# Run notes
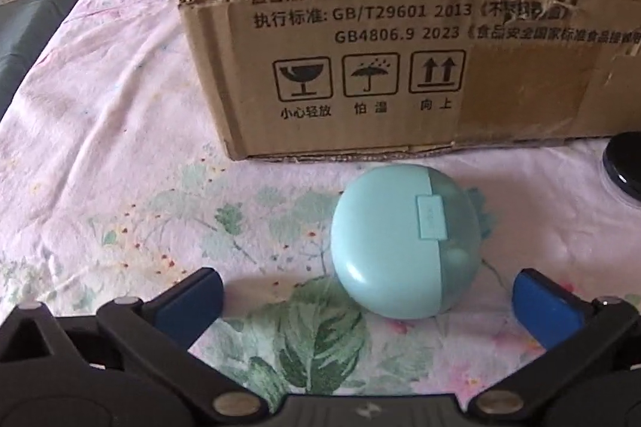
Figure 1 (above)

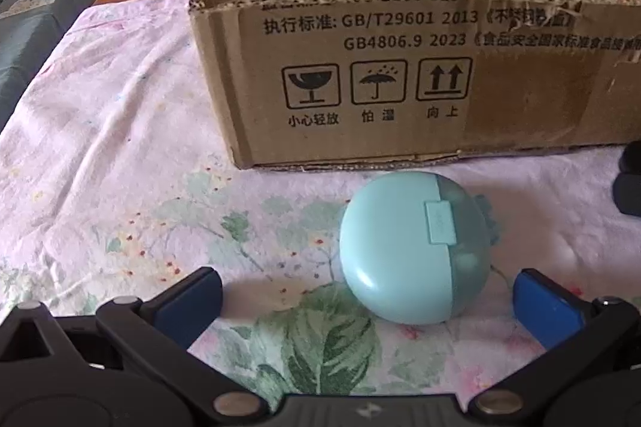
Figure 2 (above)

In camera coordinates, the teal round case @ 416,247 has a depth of 137 millimetres.
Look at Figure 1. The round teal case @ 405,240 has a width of 50 millimetres.
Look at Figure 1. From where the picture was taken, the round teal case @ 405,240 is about 139 millimetres away.
